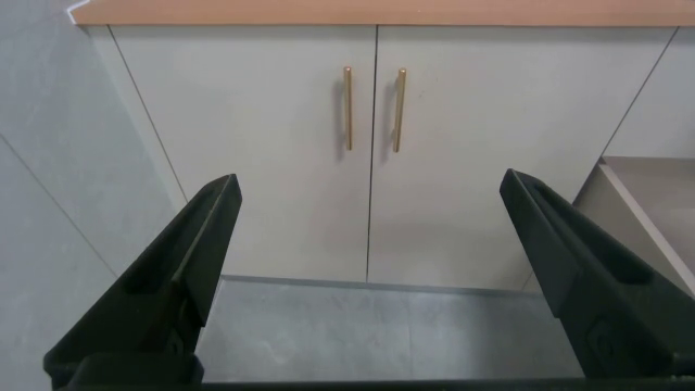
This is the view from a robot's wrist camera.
the point at 197,122 z-depth (meters) = 0.61
the point at 588,116 z-depth (meters) = 0.55
the point at 318,352 z-depth (meters) = 0.91
the point at 300,270 z-depth (meters) = 0.91
the point at 390,103 z-depth (meters) = 0.56
the point at 116,172 z-depth (meters) = 0.59
camera depth of the point at 53,91 (meters) = 0.47
